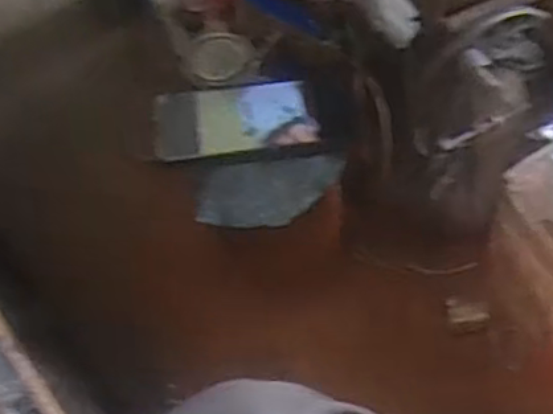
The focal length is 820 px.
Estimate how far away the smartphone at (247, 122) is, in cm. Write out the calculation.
Edges: (152, 145), (322, 126)
Physical span across the view ≈ 13.6 cm
Apparent span = sqrt((322 - 152)^2 + (145 - 126)^2) = 171 px
Distance = focal length * physical span / apparent span = 820 * 13.6 / 171 = 65.2 cm
